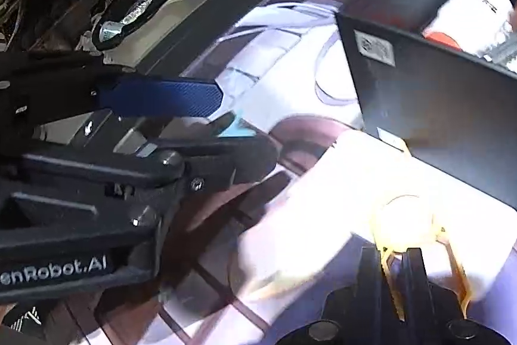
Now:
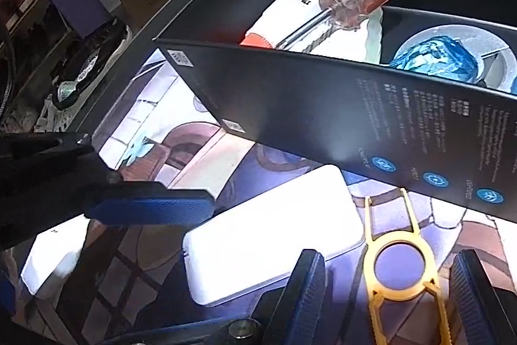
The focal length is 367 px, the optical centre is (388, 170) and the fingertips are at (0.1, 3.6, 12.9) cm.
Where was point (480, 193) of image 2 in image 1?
out of view
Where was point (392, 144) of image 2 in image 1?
out of view
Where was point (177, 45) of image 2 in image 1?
[372, 28]
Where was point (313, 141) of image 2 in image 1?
[496, 178]
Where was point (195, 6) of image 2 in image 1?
out of view
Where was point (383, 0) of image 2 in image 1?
out of view
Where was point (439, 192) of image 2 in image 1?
out of view
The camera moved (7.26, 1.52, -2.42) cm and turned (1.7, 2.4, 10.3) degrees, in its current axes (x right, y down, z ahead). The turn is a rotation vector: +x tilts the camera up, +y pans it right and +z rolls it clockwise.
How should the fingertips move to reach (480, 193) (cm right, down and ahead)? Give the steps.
In image 1: out of view, so can't triangulate
Depth ~ 13.1 cm
Right of the camera = (x - centre x) * depth / focal length = (480 - 388) * 13.1 / 367 = 3.3 cm
Down from the camera = (y - centre y) * depth / focal length = (193 - 170) * 13.1 / 367 = 0.8 cm
From the fingertips = (right, down, depth) - fingertips = (3.3, 0.8, 13.1) - (0.1, 3.6, 12.9) = (3.2, -2.8, 0.2) cm
Between the fingers? no
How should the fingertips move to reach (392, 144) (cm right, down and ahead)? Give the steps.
In image 1: out of view, so can't triangulate
Depth ~ 12.6 cm
Right of the camera = (x - centre x) * depth / focal length = (392 - 388) * 12.6 / 367 = 0.1 cm
Down from the camera = (y - centre y) * depth / focal length = (144 - 170) * 12.6 / 367 = -0.9 cm
From the fingertips = (right, down, depth) - fingertips = (0.1, -0.9, 12.6) - (0.1, 3.6, 12.9) = (0.0, -4.5, -0.3) cm
Between the fingers? no
